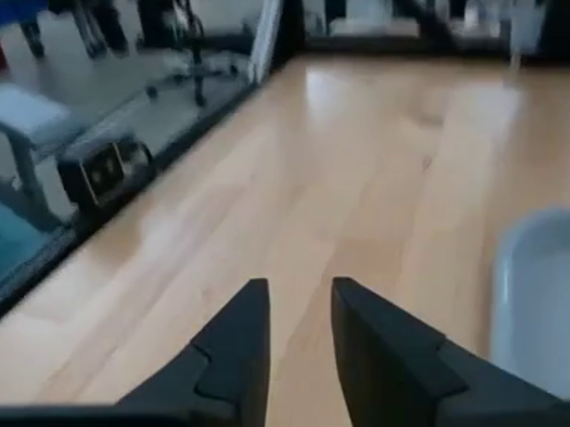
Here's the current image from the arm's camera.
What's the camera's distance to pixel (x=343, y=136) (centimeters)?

around 48.6cm

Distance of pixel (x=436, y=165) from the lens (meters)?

around 0.423m

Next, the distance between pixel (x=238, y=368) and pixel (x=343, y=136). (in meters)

around 0.437m

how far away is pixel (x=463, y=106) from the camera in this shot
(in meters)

around 0.524m

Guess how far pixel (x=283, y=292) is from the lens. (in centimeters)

around 30.3cm

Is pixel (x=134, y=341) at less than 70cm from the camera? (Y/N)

Y

